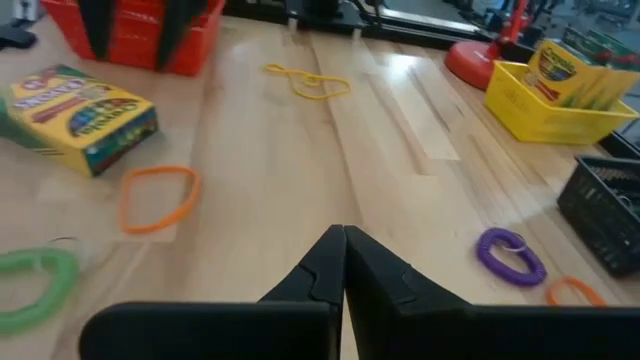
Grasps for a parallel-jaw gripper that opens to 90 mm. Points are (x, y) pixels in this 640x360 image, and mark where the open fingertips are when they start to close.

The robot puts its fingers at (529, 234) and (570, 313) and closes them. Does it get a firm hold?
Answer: No

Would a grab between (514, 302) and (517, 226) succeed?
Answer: Yes

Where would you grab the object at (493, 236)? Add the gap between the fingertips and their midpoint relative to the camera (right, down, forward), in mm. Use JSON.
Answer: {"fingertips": [[494, 222], [527, 299]], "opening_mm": 71, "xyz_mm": [156, 62, 262]}

